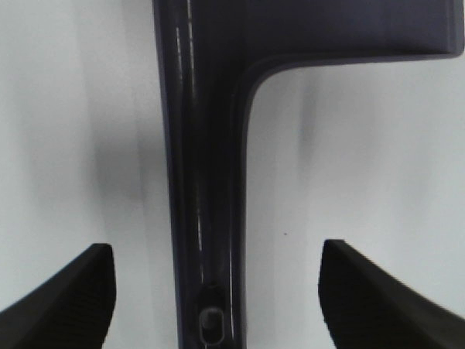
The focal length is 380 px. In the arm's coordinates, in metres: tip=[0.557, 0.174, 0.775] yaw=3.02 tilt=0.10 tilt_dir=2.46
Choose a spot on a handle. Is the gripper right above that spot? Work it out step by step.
Handle: pixel (203, 155)
Spot straight below the gripper: (205, 204)
Error right in the picture ≈ -0.002 m
Error up in the picture ≈ 0.021 m
Picture right, in the arm's axes = (cos(yaw), sin(yaw)) = (cos(3.02), sin(3.02)) = (-0.993, 0.121)
Picture up, in the arm's axes = (-sin(yaw), cos(yaw)) = (-0.121, -0.993)
Move = error right × picture right + error up × picture up = -0.002 × (-0.993, 0.121) + 0.021 × (-0.121, -0.993) = (-0.001, -0.021) m
Target = tip + move = (0.557, 0.174) + (-0.001, -0.021) = (0.556, 0.153) m
Length of the move = √((-0.001)² + (-0.021)²) = 0.021 m
Lined up (within 0.02 m)? 0.021 ≥ 0.02, so no
